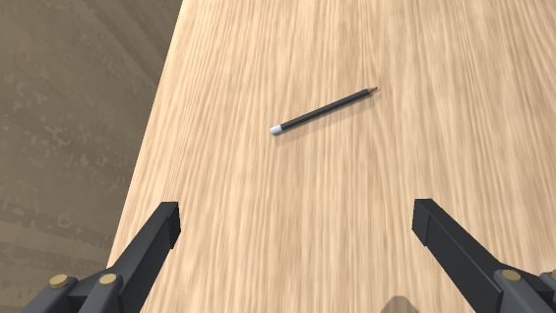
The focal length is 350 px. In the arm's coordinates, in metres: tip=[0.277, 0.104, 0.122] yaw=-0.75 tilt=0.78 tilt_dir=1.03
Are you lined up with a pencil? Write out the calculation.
Pencil: pixel (321, 110)
Where the gripper would land, going straight down: (323, 259)
Offset right in the picture: about 0.010 m
Offset up in the picture: about 0.139 m
Picture right, in the arm's axes = (cos(yaw), sin(yaw)) = (cos(-0.75), sin(-0.75)) = (0.732, -0.682)
Picture up, in the arm's axes = (-sin(yaw), cos(yaw)) = (0.682, 0.732)
Move = offset right * picture right + offset up * picture up = 0.010 * (0.732, -0.682) + 0.139 * (0.682, 0.732) = (0.102, 0.095) m
New position = tip + move = (0.277, 0.104) + (0.102, 0.095) = (0.379, 0.199) m
Distance to move = sqrt(0.102^2 + 0.095^2) = 0.139 m
Lined up (within 0.02 m)? 0.139 >= 0.02, so no
